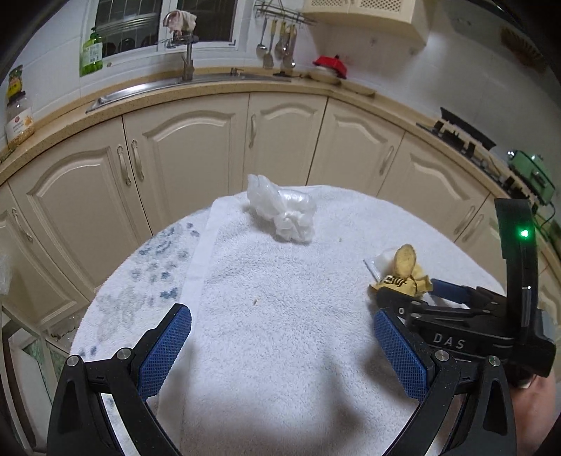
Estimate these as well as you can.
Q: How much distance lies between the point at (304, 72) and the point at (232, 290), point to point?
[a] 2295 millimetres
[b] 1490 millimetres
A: b
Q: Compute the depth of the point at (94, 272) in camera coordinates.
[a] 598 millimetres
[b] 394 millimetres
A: a
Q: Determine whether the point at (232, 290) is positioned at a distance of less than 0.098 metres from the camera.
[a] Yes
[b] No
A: b
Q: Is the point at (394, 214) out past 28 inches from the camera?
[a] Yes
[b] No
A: b
